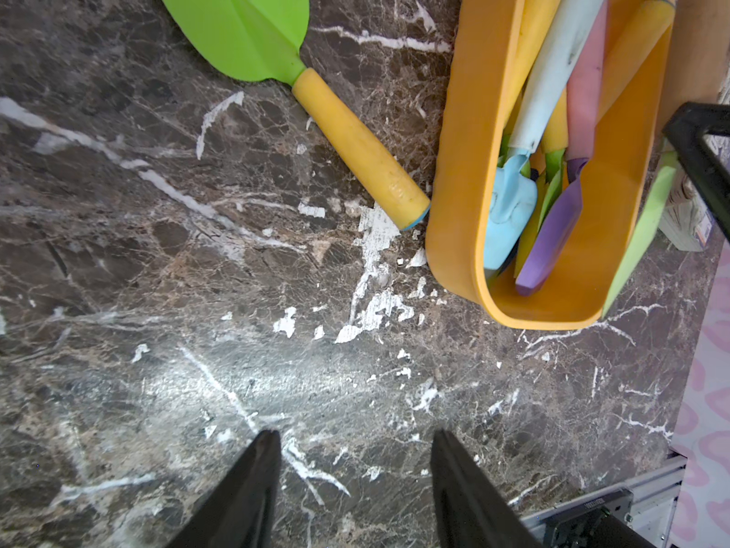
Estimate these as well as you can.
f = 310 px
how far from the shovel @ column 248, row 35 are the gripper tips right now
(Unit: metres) 0.191 metres
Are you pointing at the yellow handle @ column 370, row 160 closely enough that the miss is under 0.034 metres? no
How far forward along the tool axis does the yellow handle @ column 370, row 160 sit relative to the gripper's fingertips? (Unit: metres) 0.123 metres
